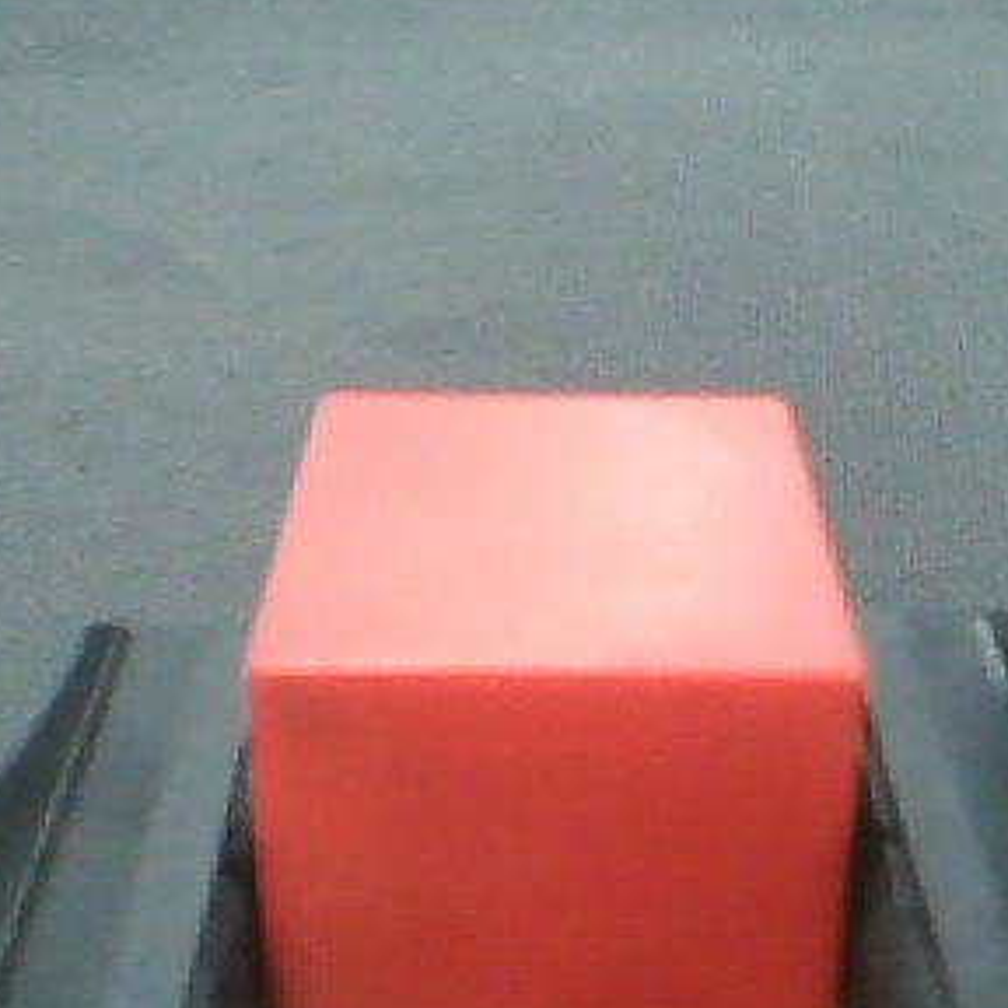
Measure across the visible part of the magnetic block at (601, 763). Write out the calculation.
Real span ≈ 3.4 cm
Endpoints: (250, 763), (866, 763)
Span in pixels = 866 - 250 = 616 px
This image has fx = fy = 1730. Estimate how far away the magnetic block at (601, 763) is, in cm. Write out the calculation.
Distance from the camera = focal length × real span / span in pixels = 1730 × 3.4 / 616 = 9.5 cm
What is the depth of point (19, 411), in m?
0.57
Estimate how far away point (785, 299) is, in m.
0.61
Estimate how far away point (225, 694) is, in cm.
11.8
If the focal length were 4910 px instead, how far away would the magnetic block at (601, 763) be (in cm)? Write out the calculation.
Distance from the camera = focal length × real span / span in pixels = 4910 × 3.4 / 616 = 27.1 cm
